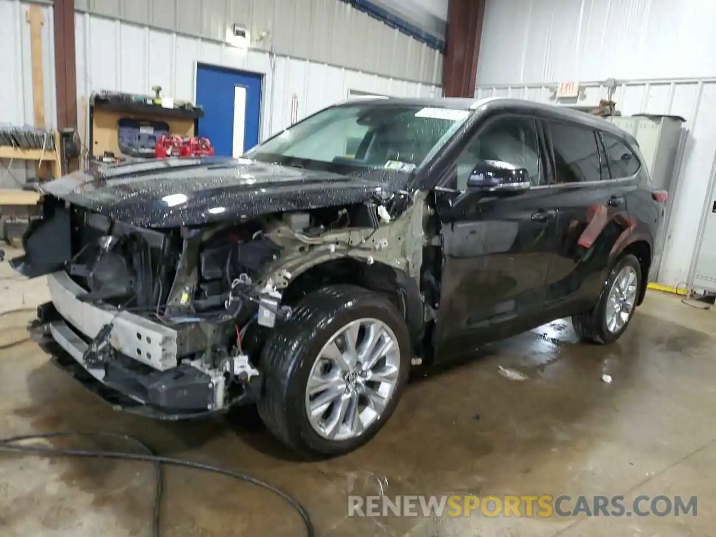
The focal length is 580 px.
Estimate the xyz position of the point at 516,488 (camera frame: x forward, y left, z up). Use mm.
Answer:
(2480, -677, -940)

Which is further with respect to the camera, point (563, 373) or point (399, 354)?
point (563, 373)

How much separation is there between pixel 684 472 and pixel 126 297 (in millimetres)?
2643

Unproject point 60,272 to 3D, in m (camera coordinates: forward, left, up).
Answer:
(2.72, 1.39, -0.02)

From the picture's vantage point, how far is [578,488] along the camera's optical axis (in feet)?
8.27

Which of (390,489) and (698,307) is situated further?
(698,307)

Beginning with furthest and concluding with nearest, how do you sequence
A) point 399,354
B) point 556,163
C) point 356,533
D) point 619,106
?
point 619,106, point 556,163, point 399,354, point 356,533

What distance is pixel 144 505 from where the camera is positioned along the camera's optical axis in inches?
85.0

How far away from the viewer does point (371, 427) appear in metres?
2.62

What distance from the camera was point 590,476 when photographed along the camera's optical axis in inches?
103

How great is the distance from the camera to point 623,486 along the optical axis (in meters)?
2.57

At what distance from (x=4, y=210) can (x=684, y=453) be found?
663cm

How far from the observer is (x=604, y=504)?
2.42 meters

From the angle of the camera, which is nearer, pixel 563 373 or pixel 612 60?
pixel 563 373

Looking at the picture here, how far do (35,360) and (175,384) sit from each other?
1.79 m

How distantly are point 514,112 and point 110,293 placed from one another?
7.32 ft

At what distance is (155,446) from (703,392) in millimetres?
3326

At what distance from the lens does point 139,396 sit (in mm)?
2082

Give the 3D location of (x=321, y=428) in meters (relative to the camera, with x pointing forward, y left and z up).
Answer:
(2.42, 0.15, -0.67)

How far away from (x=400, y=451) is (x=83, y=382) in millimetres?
1390

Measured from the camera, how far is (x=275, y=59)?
766 cm

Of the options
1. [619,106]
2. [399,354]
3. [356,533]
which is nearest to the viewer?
[356,533]

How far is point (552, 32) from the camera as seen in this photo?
824cm
